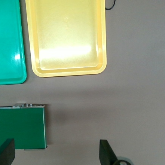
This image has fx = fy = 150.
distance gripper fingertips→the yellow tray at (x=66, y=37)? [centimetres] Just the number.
44
